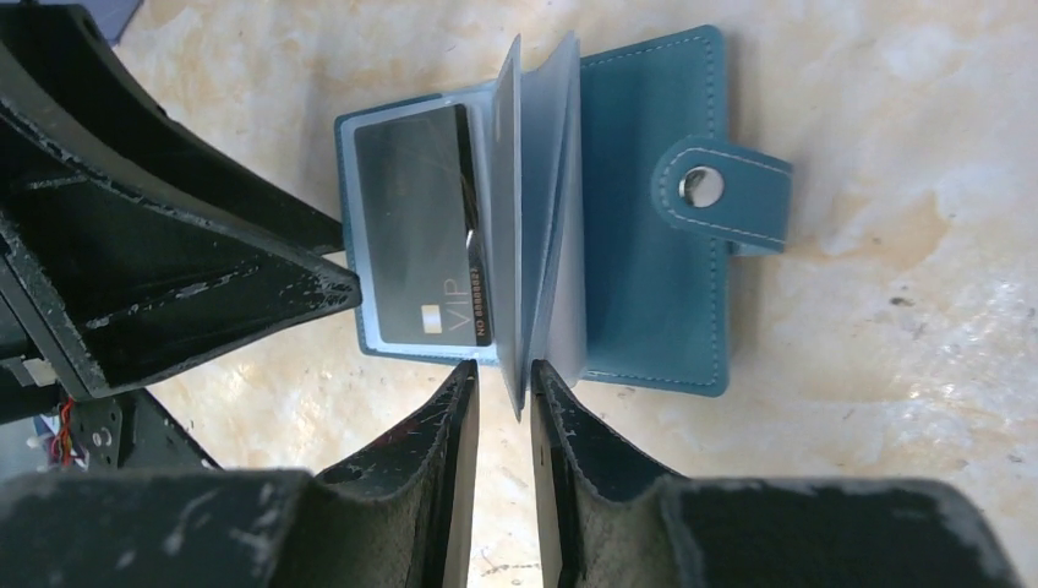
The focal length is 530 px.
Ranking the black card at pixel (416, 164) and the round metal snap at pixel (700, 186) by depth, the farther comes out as the black card.
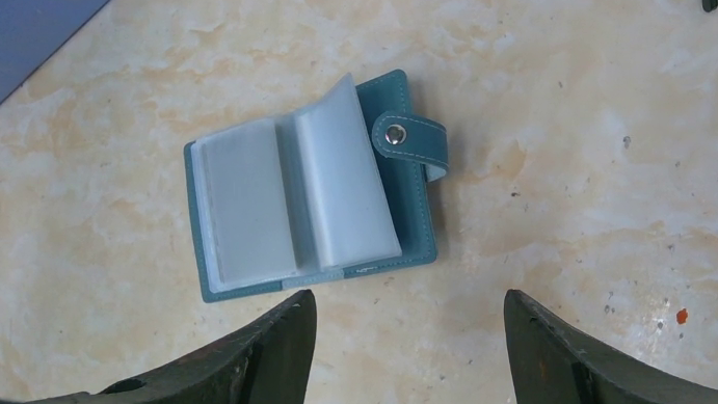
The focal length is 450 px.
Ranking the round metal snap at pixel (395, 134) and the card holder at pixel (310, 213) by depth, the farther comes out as the card holder.
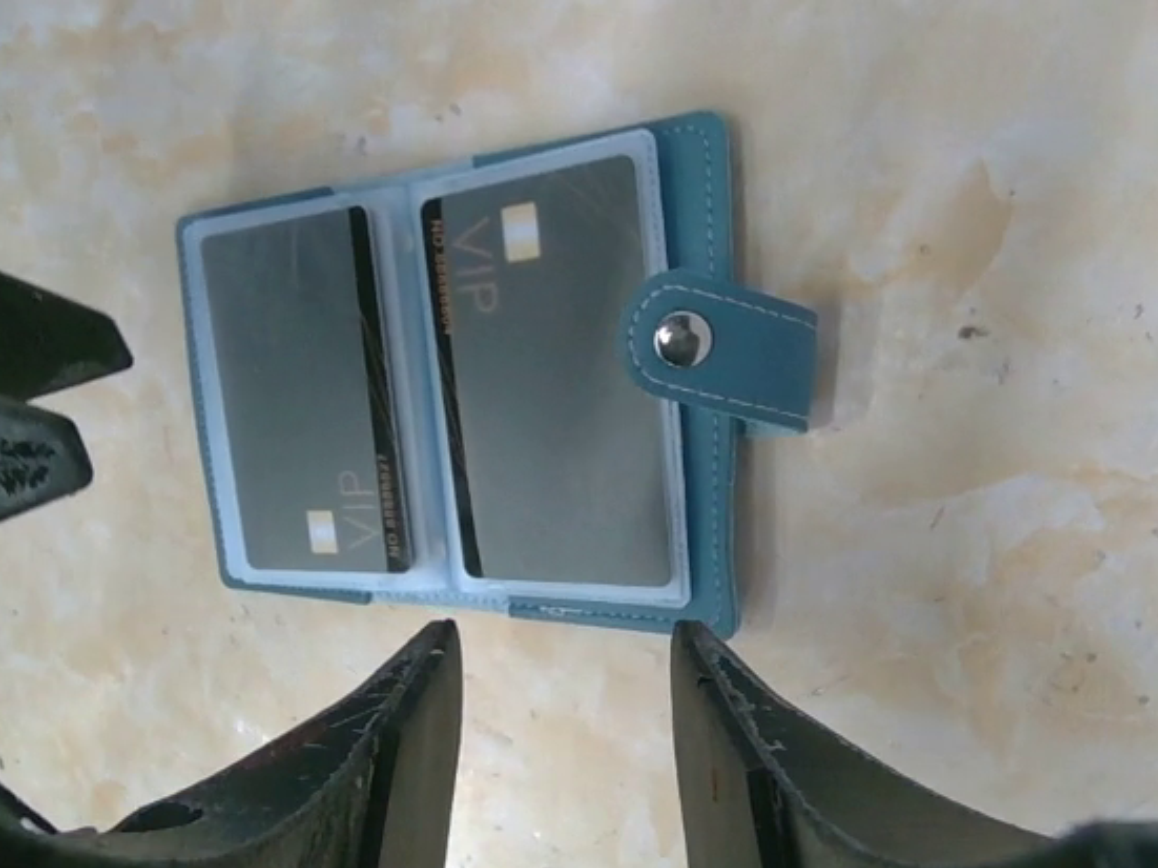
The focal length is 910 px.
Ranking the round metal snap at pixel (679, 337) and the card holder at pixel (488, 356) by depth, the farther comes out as the card holder.
